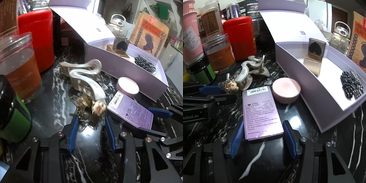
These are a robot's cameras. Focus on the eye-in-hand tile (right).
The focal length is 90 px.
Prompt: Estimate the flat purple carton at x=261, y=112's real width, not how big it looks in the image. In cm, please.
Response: I'd say 4.9 cm.

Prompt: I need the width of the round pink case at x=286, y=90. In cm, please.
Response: Best guess: 4.8 cm.

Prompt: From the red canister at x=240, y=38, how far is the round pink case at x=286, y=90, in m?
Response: That's roughly 0.212 m.

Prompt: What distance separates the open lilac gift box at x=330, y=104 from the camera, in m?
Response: It's roughly 0.085 m from the lens.

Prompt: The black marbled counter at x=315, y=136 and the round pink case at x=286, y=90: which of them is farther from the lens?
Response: The round pink case.

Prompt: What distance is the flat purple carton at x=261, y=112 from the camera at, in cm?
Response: 12.6 cm or so.

